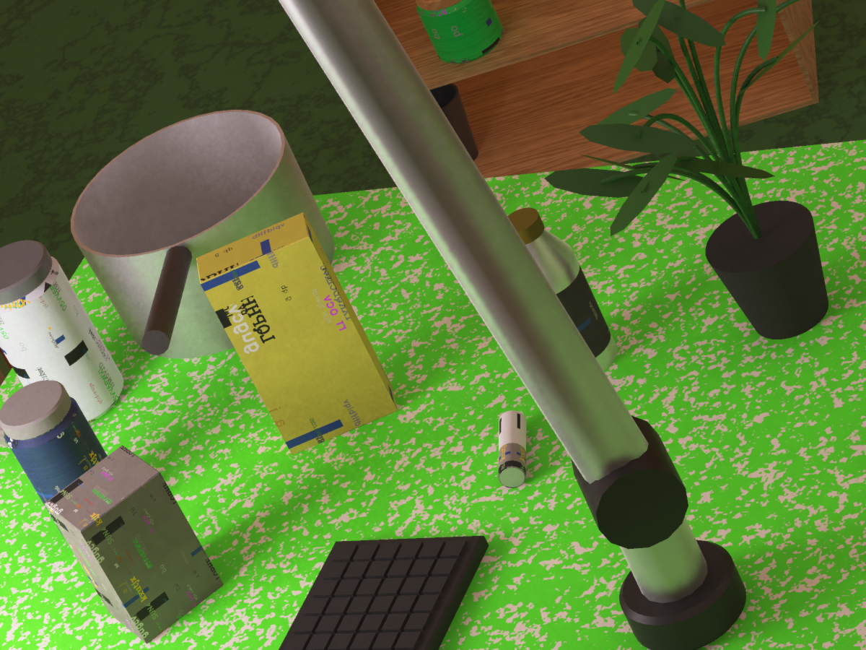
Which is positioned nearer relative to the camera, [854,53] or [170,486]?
[170,486]

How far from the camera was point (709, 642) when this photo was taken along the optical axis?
7.699 ft

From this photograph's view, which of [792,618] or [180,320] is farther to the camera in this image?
[180,320]

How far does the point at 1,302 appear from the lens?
2.804 meters

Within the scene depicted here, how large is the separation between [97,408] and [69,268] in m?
1.626

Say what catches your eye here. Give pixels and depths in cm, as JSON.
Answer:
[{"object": "jar", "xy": [53, 330], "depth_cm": 282.3}]

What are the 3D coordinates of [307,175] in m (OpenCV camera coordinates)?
(-0.163, -0.194, 4.428)

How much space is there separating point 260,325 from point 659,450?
0.463 meters

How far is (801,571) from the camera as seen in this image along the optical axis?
2374mm

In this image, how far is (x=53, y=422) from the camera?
2.673 m

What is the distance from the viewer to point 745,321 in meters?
2.630

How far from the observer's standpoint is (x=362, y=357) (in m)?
2.686

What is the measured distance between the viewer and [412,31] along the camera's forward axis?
4.229m

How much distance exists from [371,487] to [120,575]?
213 mm

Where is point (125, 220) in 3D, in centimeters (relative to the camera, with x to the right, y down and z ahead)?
(-27.0, -9.2, 299.4)

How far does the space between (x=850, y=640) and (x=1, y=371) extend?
1.903 m

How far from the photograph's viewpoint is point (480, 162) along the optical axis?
427.6 cm

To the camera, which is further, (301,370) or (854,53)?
(854,53)
